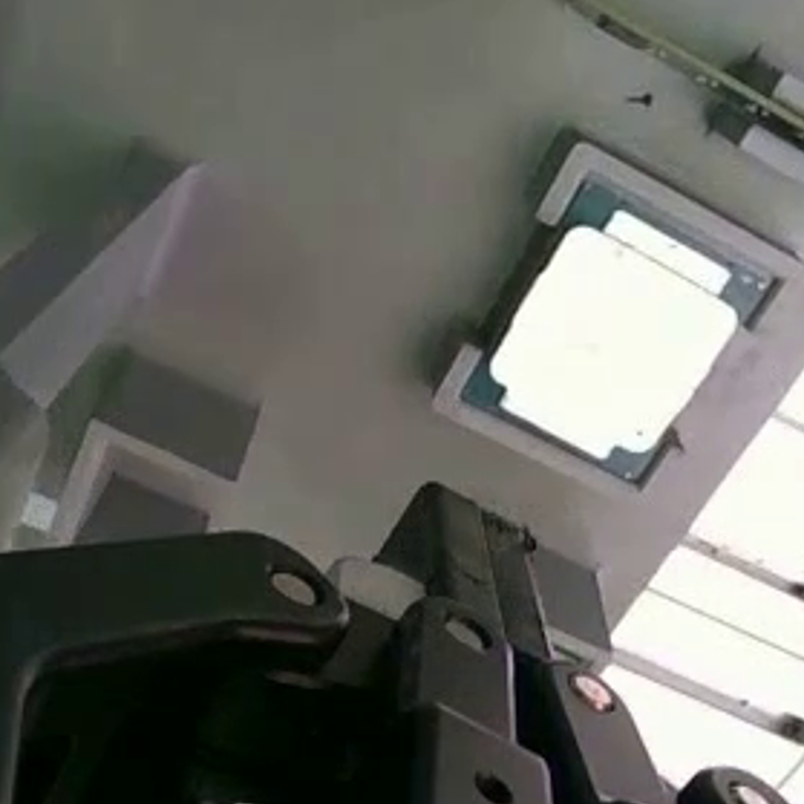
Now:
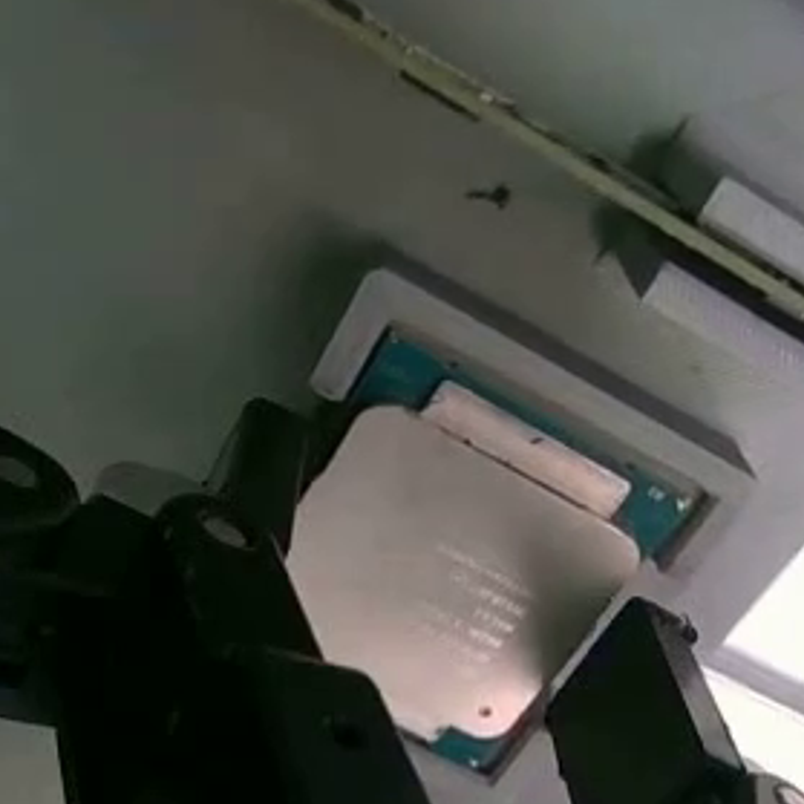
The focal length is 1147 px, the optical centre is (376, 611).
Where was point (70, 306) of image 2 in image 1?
[382, 179]
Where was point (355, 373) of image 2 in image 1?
[565, 208]
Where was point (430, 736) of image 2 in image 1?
[602, 454]
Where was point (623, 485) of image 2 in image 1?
[726, 274]
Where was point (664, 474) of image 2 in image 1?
[751, 266]
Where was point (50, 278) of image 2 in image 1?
[371, 161]
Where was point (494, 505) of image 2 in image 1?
[648, 288]
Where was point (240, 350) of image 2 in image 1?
[485, 203]
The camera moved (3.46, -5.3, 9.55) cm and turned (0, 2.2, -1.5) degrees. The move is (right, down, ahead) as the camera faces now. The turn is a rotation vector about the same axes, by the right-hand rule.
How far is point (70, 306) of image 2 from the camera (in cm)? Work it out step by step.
Same point in image 1: (382, 179)
Lens distortion: small
Without the rotation = (382, 179) rotated by (0, -2.2, 1.5) degrees = (349, 179)
Shift in x = 349 - 70 = 279 px
Pixels from centre = 349 - 376 = -27 px
Depth = (focal length * move right - pixels from centre * move ahead) / shift = (1147 * 3.46 - (-27) * 9.55) / 279 = (3968.62 - (-257.85)) / 279 = 4226.47 / 279 = 15.1 cm
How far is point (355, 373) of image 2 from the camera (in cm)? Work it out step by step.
Same point in image 1: (565, 208)
Lens distortion: small
Without the rotation = (565, 208) rotated by (0, -2.2, 1.5) degrees = (530, 215)
Shift in x = 530 - 355 = 175 px
Pixels from centre = 530 - 376 = 154 px
Depth = (focal length * move right - pixels from centre * move ahead) / shift = (1147 * 3.46 - 154 * 9.55) / 175 = (3968.62 - 1470.7) / 175 = 2497.92 / 175 = 14.3 cm
